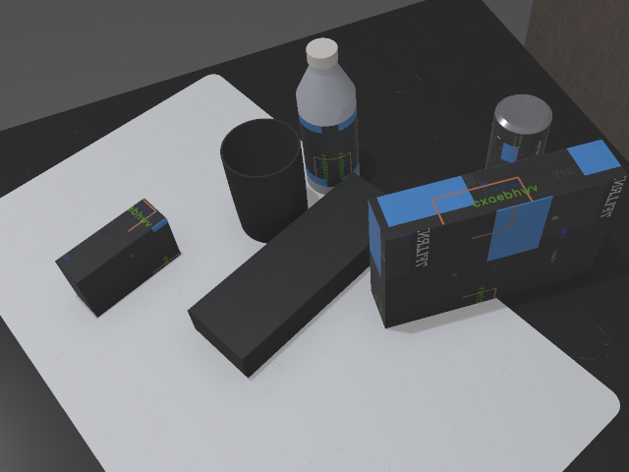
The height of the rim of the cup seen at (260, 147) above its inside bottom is 107 millimetres.
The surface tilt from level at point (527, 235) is 90 deg.
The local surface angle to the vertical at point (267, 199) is 1 deg.
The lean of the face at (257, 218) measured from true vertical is 1 deg.
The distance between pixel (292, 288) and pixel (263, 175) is 112 millimetres.
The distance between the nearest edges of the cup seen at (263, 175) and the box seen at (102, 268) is 70 millimetres.
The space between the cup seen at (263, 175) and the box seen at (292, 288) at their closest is 6 millimetres.
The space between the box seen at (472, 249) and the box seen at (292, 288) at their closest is 21 millimetres.
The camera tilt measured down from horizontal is 53 deg.
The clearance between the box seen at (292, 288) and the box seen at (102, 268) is 82 millimetres.
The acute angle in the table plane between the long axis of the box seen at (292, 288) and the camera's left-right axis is 45 deg.
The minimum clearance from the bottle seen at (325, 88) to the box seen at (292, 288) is 7 millimetres.
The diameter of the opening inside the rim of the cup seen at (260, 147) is 76 millimetres.
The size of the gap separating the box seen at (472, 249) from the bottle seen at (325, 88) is 132 millimetres.
